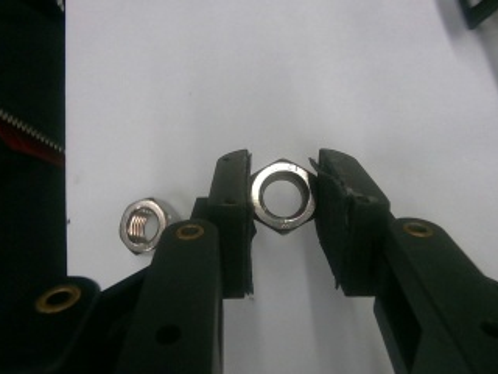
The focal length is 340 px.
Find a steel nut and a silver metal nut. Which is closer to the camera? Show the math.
Steel nut: at (284, 170), depth ≈ 9.2 cm
Silver metal nut: at (148, 208), depth ≈ 13.1 cm
Compare the depths: 9.2 < 13.1
Closer to the camera: steel nut
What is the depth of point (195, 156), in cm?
14.4
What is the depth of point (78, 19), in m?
0.182
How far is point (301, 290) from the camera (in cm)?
12.1
